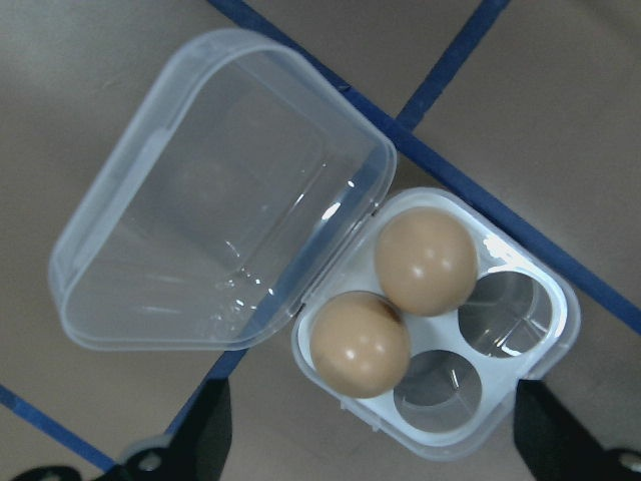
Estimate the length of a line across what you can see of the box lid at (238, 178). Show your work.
True size ≈ 17.6 cm
Edges: (109, 349), (318, 73)
Size in the image = √((318 − 109)² + (349 − 73)²) = 346 px
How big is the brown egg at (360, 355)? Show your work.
True size ≈ 4.1 cm
Edges: (360, 292), (360, 397)
Size in the image = 397 − 292 = 105 px
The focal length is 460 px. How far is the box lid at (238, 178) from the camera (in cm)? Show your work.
Depth = focal length × true size ÷ size in the image = 460 × 17.6 ÷ 346 = 23.4 cm
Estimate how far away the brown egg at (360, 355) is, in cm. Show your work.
Depth = focal length × true size ÷ size in the image = 460 × 4.1 ÷ 105 = 18.0 cm
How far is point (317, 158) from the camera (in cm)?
22.2
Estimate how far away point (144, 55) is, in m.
0.215
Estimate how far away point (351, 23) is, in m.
0.210
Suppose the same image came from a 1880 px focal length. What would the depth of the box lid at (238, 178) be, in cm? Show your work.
Depth = focal length × true size ÷ size in the image = 1880 × 17.6 ÷ 346 = 95.6 cm
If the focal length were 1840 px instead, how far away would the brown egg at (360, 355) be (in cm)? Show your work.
Depth = focal length × true size ÷ size in the image = 1840 × 4.1 ÷ 105 = 71.8 cm
